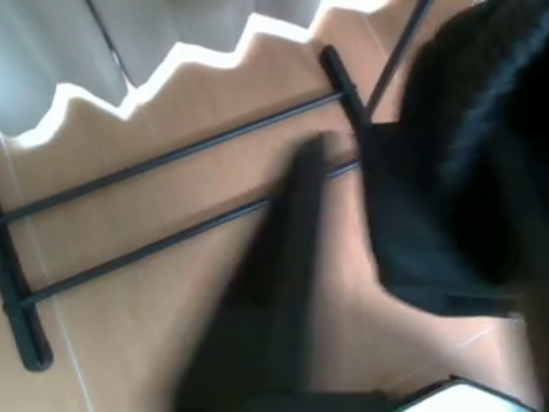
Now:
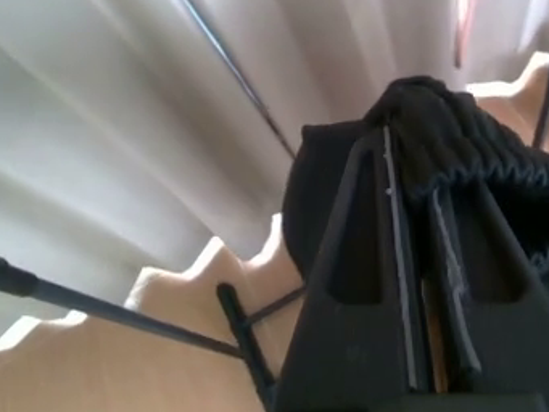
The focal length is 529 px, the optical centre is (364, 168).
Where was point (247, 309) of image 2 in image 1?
[4, 204]
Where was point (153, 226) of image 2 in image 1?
out of view
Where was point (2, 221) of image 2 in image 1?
out of view
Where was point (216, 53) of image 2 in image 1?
out of view
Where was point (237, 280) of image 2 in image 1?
out of view
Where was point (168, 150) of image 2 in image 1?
out of view
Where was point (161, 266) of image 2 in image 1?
out of view
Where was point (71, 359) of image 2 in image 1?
out of view
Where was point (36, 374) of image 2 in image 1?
out of view
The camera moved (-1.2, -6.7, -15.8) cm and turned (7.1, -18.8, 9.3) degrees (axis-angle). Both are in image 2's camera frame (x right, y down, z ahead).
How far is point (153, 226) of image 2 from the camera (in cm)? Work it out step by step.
Match in image 1: out of view, so can't triangulate
Estimated depth ≈ 118.0 cm
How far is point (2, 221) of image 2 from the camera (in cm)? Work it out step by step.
Match in image 1: out of view, so can't triangulate
Estimated depth ≈ 95.2 cm
